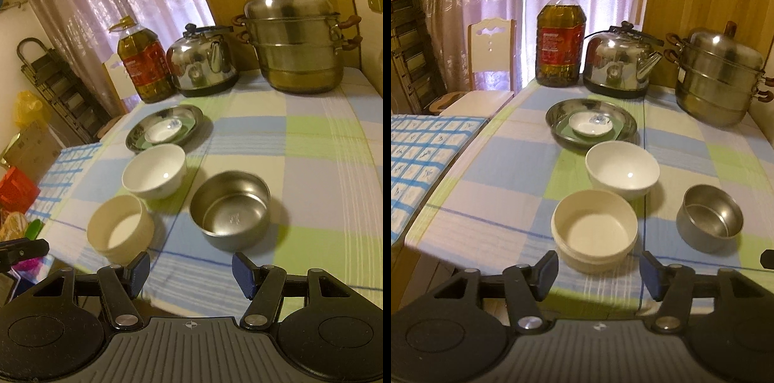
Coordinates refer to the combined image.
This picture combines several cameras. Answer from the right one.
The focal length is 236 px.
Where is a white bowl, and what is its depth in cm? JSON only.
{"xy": [623, 174], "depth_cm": 41.3}
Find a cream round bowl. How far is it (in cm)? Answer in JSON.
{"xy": [594, 227], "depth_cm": 35.8}
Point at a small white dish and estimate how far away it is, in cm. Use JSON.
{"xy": [592, 125], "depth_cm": 55.4}
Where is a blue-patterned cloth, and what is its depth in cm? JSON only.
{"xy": [410, 153], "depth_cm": 82.6}
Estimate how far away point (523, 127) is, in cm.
52.8
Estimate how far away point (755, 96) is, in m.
0.55
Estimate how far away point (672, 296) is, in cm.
7.5
